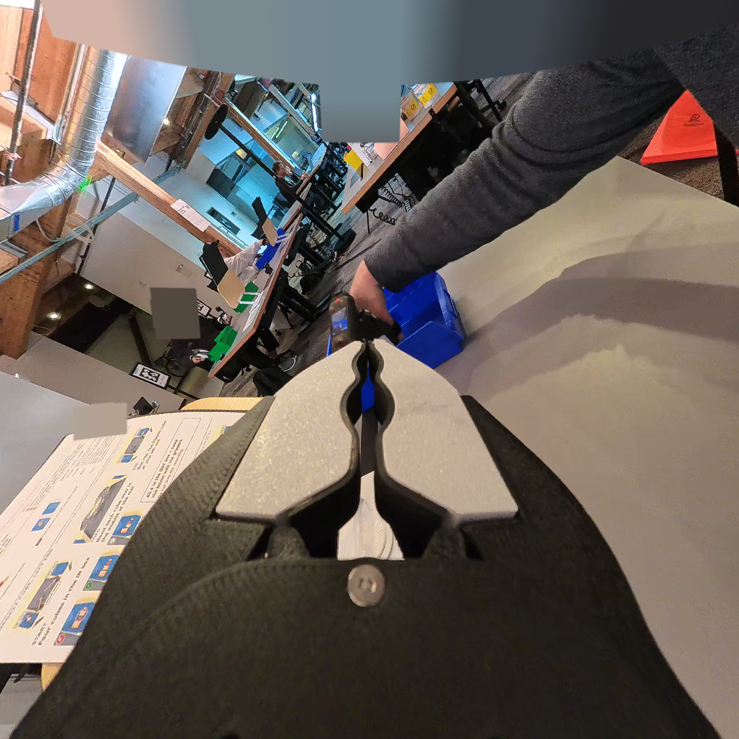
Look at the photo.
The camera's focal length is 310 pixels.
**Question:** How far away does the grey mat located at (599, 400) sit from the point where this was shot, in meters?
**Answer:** 0.357 m

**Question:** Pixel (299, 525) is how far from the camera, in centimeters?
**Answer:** 6.4 cm

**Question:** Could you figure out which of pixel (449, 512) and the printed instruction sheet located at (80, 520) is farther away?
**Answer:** the printed instruction sheet located at (80, 520)

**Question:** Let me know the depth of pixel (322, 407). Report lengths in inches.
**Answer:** 3.5 in

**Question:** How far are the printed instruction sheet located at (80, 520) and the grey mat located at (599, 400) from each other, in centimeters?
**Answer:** 63.7 cm

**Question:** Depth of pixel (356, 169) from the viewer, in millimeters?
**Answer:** 2095 mm

